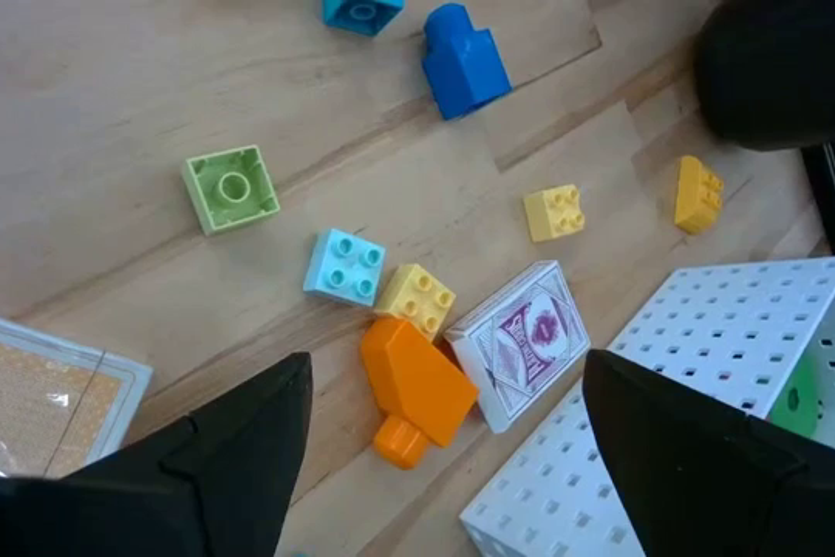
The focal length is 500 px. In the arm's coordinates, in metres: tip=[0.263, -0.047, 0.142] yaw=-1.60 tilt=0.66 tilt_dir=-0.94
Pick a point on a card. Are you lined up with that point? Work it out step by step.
Card: at (523, 341)
Spot straight below the gripper: (259, 334)
Offset right in the picture: about 0.155 m
Offset up in the picture: about -0.008 m
Picture right, in the arm's axes = (cos(yaw), sin(yaw)) = (cos(-1.60), sin(-1.60)) = (-0.029, -1.000)
Picture up, in the arm's axes = (-sin(yaw), cos(yaw)) = (1.000, -0.029)
Move = offset right * picture right + offset up * picture up = 0.155 * (-0.029, -1.000) + (-0.008) * (1.000, -0.029) = (-0.012, -0.155) m
Goal = tip + move = (0.263, -0.047) + (-0.012, -0.155) = (0.251, -0.202) m
Length of the move = sqrt((-0.012)^2 + (-0.155)^2) = 0.155 m
Lined up (within 0.02 m)? 0.155 >= 0.02, so no
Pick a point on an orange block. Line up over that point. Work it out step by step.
Orange block: at (415, 389)
Spot straight below the gripper: (259, 334)
Offset right in the picture: about 0.069 m
Offset up in the picture: about -0.028 m
Picture right, in the arm's axes = (cos(yaw), sin(yaw)) = (cos(-1.60), sin(-1.60)) = (-0.029, -1.000)
Picture up, in the arm's axes = (-sin(yaw), cos(yaw)) = (1.000, -0.029)
Move = offset right * picture right + offset up * picture up = 0.069 * (-0.029, -1.000) + (-0.028) * (1.000, -0.029) = (-0.030, -0.068) m
Goal = tip + move = (0.263, -0.047) + (-0.030, -0.068) = (0.233, -0.115) m
Length of the move = sqrt((-0.030)^2 + (-0.068)^2) = 0.074 m
Lined up already (within 0.02 m)? 0.074 >= 0.02, so no
